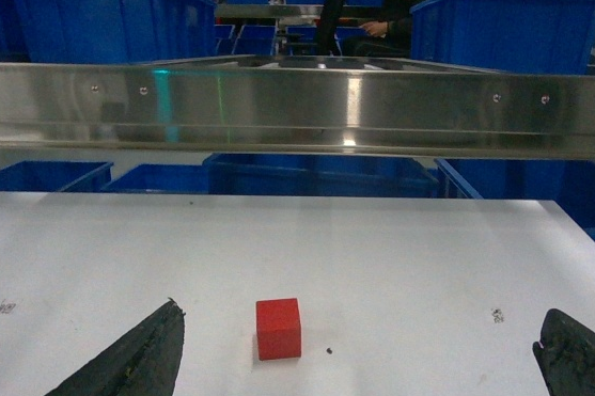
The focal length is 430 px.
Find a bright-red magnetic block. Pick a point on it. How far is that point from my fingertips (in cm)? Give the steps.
Where the fingertips would meet: pixel (362, 321), depth ≈ 10.1 cm
Bright-red magnetic block: pixel (278, 322), depth ≈ 34.2 cm
Forward = object depth − fingertip depth = 34.2 − 10.1 = 24.1 cm
Right of the fingertips ≈ -4.5 cm
Down from the fingertips ≈ 5.6 cm
Total distance = √(forward² + right² + down²) = √(24.1² + (-4.5)² + 5.6²) = 25.1 cm
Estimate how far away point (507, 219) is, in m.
0.565
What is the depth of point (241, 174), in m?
0.858
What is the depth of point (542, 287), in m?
0.445
